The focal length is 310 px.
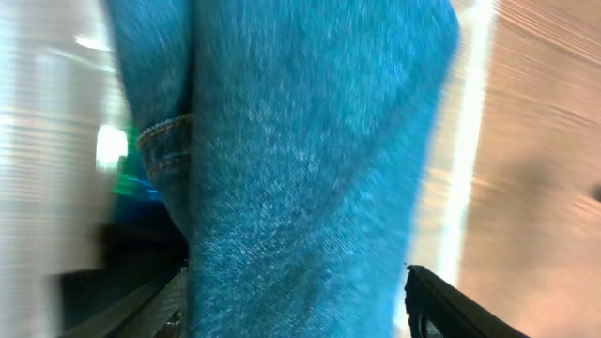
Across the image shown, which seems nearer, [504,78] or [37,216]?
[37,216]

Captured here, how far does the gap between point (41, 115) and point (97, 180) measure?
0.207 feet

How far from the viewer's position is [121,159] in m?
0.26

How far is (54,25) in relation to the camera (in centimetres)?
23.2

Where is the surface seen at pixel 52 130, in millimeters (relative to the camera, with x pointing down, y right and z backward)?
(-31, -197, -238)

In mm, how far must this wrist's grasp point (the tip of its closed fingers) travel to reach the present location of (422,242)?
336

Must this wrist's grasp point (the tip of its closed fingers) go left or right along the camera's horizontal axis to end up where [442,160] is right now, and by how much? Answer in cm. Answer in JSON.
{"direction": "right", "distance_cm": 18.0}

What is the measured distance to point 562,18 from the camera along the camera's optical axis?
44.3 cm

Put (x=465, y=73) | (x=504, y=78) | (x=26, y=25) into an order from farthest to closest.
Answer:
(x=504, y=78)
(x=465, y=73)
(x=26, y=25)

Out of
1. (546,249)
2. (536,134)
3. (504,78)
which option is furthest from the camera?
(546,249)

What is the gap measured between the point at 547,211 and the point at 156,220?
558 millimetres

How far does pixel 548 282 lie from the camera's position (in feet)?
1.63

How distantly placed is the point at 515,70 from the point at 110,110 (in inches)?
19.36

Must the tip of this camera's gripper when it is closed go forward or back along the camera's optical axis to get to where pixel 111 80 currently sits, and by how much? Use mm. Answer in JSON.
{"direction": "forward", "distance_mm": 154}

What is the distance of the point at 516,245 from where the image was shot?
0.46 meters

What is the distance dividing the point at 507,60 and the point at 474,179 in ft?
0.55

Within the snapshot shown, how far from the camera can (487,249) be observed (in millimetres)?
435

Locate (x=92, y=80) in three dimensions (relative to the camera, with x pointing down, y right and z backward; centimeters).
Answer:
(-7.2, -16.9, -24.4)

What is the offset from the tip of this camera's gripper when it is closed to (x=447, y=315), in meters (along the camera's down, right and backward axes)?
(0.000, 0.035, 0.026)

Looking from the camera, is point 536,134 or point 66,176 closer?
point 66,176

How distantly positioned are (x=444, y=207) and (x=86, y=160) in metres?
0.40

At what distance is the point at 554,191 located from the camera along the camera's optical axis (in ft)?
1.57

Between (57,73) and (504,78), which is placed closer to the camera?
(57,73)

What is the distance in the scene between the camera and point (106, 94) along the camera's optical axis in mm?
249

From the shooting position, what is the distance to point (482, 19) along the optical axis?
1.271 ft

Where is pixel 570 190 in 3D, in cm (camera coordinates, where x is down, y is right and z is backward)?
(3.3, 43.8, -49.2)
